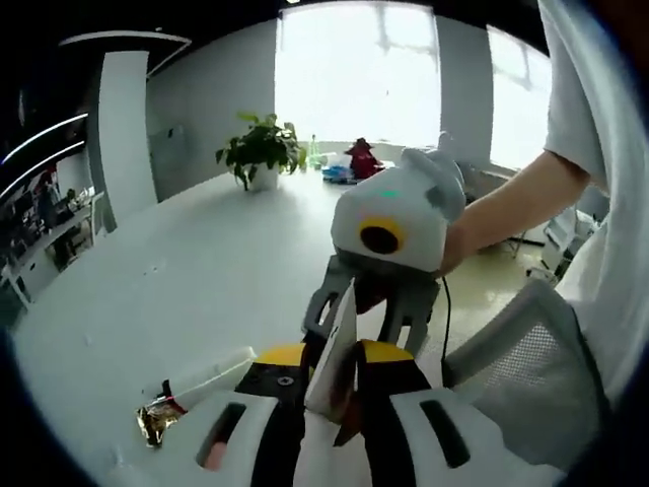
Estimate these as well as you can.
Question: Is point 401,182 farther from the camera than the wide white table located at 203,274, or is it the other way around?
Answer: The wide white table located at 203,274.

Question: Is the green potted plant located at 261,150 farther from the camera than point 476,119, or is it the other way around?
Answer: Point 476,119.

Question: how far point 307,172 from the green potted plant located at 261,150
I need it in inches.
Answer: 17.9 in.

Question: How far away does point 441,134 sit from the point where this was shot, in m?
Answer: 1.818 m.

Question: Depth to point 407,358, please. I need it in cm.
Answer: 8.3 cm.

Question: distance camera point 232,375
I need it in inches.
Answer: 7.2 in.

